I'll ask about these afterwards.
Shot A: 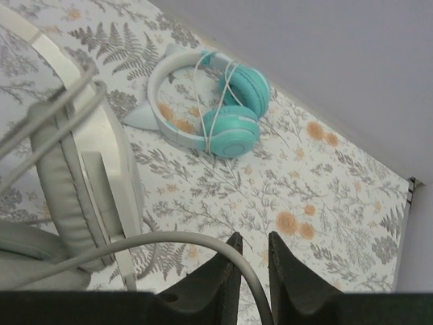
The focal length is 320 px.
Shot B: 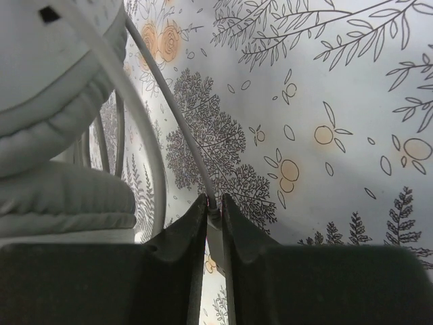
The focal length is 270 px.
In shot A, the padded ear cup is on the left.
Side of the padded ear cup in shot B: left.
